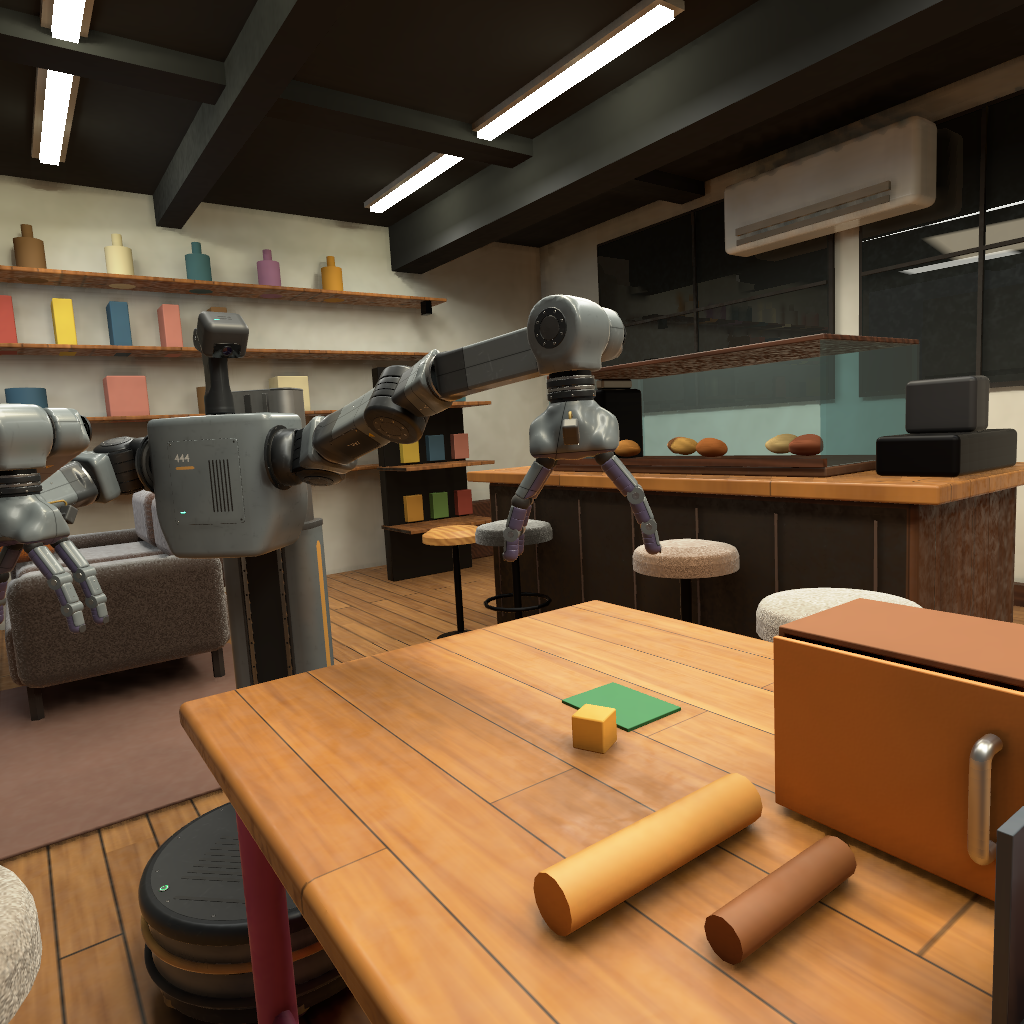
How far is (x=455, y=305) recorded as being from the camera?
7.003m

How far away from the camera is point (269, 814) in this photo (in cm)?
87.1

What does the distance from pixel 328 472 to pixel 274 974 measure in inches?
36.64

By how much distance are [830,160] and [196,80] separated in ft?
12.488

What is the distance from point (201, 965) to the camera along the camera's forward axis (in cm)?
141.2

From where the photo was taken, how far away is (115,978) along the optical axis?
5.335 ft

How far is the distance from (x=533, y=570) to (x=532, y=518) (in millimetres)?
295

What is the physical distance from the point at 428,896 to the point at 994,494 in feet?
8.695

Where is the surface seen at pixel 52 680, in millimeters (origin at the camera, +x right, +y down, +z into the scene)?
(-2063, 756, 3119)

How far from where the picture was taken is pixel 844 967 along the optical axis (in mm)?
581

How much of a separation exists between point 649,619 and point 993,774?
102.6 cm

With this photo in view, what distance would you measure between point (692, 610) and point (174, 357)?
15.137ft

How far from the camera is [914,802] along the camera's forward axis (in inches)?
26.91

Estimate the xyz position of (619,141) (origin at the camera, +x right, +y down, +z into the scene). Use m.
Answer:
(0.634, -2.185, 4.098)

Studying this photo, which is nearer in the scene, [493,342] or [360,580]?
[493,342]

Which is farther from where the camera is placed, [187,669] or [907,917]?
[187,669]

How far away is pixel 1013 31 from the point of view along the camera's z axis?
145.44 inches

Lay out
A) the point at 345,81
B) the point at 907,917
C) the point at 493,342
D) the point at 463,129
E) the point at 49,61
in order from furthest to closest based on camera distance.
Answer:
the point at 463,129 > the point at 345,81 > the point at 49,61 > the point at 493,342 > the point at 907,917

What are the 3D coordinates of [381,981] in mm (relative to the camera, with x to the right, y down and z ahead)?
(-112, 402, 595)

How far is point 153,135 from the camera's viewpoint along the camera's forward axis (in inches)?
171.51

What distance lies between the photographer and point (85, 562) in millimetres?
999

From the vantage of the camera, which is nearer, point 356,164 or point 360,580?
point 356,164

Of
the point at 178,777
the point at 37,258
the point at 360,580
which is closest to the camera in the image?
the point at 178,777
